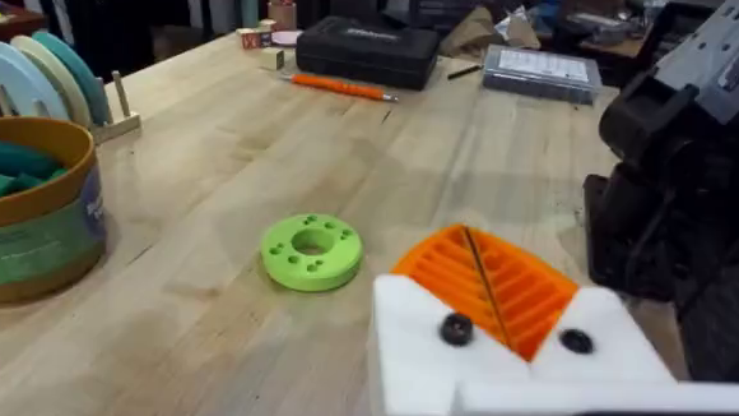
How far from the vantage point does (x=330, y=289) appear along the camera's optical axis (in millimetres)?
391

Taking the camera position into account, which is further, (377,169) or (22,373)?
(377,169)

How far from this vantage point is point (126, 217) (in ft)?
1.468

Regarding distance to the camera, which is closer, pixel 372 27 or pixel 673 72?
pixel 673 72

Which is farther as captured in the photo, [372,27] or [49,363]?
[372,27]

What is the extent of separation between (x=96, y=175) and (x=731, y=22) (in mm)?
491

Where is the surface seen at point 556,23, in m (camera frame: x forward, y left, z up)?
(1.573, -0.619, 0.611)

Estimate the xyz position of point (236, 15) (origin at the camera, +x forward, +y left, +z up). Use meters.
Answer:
(2.968, 0.854, 1.227)

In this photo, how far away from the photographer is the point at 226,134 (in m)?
0.605

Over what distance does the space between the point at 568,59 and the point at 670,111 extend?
602mm

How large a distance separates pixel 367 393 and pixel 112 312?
0.677ft

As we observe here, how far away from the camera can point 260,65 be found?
32.85 inches

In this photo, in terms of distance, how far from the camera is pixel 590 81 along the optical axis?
0.819 meters

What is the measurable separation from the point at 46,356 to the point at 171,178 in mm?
240

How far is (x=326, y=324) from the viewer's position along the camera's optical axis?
0.360 m

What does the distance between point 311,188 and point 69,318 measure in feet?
0.856

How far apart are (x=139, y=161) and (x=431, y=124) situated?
39.4cm

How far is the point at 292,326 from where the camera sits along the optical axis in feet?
1.167

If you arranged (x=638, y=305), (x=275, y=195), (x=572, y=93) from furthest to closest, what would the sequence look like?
(x=572, y=93) > (x=275, y=195) > (x=638, y=305)

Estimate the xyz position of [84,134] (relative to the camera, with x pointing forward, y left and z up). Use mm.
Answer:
(385, 240, 62)

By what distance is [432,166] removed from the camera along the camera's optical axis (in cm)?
58.2

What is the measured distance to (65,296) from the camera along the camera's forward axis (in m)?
0.359

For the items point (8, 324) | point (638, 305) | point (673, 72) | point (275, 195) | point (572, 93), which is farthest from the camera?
point (572, 93)
